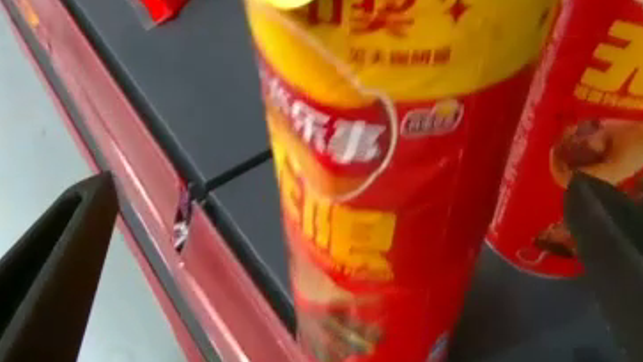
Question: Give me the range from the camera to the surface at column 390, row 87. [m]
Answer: 0.107 m

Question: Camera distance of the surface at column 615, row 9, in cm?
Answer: 17.8 cm

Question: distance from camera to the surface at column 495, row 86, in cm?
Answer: 11.4 cm

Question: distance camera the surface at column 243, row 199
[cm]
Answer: 31.4 cm

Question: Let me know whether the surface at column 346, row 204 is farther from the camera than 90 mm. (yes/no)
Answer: yes

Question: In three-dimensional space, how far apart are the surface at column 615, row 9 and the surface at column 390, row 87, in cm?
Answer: 10.7 cm

